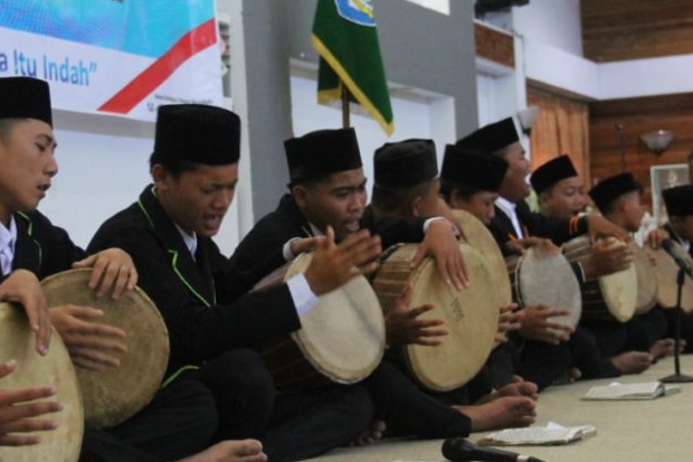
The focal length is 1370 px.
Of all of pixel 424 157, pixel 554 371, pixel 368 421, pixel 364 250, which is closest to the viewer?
pixel 364 250

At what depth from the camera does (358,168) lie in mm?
4232

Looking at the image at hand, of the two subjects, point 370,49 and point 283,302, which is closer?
point 283,302

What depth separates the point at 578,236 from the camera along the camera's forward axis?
6.29m

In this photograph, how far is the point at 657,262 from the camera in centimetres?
732

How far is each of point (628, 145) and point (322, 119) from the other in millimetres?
7769

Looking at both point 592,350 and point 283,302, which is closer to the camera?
point 283,302

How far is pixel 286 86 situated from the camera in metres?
7.92

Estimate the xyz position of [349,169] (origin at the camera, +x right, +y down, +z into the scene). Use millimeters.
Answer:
(8, -188, 4180)

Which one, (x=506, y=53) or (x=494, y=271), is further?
(x=506, y=53)

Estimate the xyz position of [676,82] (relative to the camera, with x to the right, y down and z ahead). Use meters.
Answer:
(3.68, -1.66, 15.48)

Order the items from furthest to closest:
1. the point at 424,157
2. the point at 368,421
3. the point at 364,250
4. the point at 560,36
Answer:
the point at 560,36, the point at 424,157, the point at 368,421, the point at 364,250

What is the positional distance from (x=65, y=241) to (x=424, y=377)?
1208mm

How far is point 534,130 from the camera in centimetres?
1385

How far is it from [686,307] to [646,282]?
93 centimetres

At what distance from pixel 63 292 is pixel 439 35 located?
741 centimetres

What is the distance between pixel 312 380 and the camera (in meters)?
3.86

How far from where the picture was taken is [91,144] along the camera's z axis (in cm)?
620

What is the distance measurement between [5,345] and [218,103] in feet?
14.1

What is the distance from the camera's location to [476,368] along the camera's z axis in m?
4.47

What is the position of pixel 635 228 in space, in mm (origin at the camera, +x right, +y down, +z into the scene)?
(1553, -13, 7464)

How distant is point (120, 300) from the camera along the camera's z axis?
125 inches

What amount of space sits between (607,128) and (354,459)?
41.0 feet
